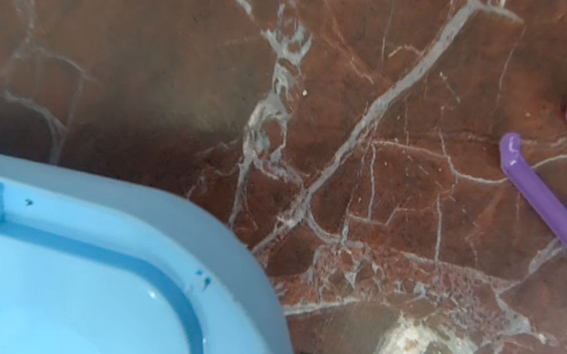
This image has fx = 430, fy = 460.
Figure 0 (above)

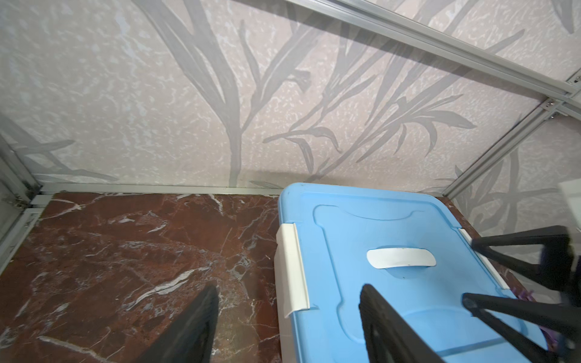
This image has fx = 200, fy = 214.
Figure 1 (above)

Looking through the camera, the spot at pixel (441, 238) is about 33.2 cm away.
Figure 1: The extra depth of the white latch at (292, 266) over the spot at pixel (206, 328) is 14.9 cm.
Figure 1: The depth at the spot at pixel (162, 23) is 28.9 cm.
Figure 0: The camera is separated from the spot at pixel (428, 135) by 18.9 cm.
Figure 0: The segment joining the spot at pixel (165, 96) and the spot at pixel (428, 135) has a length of 12.7 cm.
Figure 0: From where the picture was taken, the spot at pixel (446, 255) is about 19.3 cm away.
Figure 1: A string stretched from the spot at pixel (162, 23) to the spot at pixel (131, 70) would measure 8.8 cm.
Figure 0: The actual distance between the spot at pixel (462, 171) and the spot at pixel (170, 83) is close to 14.3 cm.
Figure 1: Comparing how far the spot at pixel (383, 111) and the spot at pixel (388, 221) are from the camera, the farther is the spot at pixel (383, 111).
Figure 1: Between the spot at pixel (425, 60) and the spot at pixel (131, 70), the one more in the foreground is the spot at pixel (131, 70).
